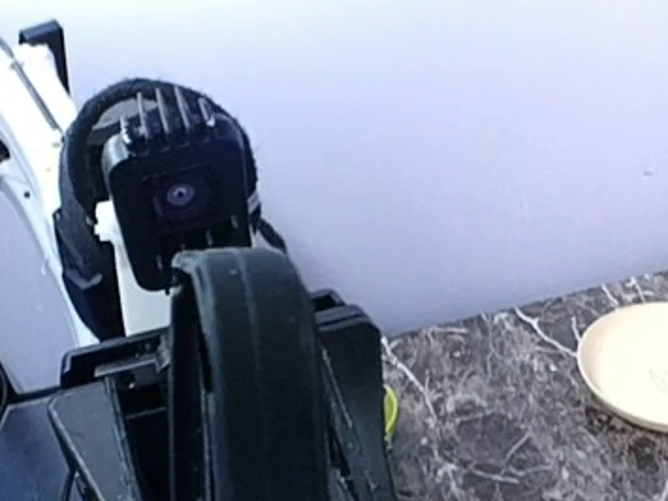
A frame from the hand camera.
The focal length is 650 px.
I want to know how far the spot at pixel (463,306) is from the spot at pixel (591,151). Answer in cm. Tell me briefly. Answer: From the spot at pixel (463,306) to the spot at pixel (591,151) it is 25 centimetres.
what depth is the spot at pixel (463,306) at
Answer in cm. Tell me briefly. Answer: Seen from the camera, the spot at pixel (463,306) lies at a depth of 79 centimetres.
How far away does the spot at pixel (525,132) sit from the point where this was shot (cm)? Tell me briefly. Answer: Measured from the camera, the spot at pixel (525,132) is 72 centimetres away.
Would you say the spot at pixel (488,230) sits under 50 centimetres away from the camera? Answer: no
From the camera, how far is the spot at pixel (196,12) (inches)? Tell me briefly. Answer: The camera sees the spot at pixel (196,12) at a depth of 24 inches.
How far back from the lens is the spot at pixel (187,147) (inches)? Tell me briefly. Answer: The spot at pixel (187,147) appears at a camera distance of 7 inches.
